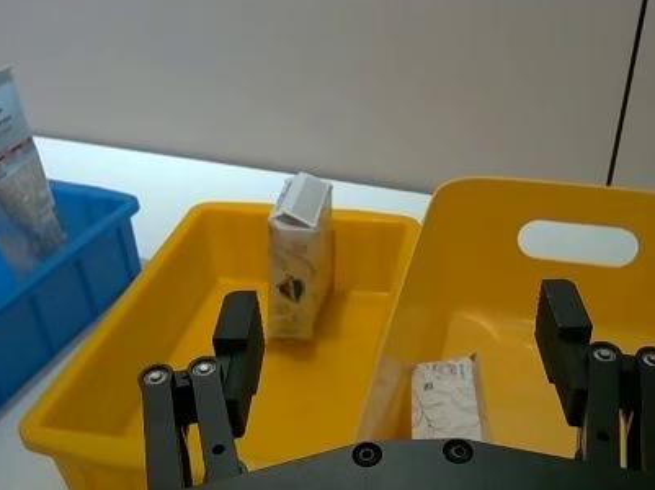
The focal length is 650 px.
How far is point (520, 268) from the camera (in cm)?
47.3
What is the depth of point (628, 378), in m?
0.154
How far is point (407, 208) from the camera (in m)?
0.654
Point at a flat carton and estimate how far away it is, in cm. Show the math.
Location: (446, 399)
Edges: (412, 399), (479, 399)
Size in pixels = 479 − 412 = 67 px
Physical size ≈ 3.6 cm
Depth = focal length × physical size ÷ size in pixels = 650 × 3.6 ÷ 67 = 34.9 cm
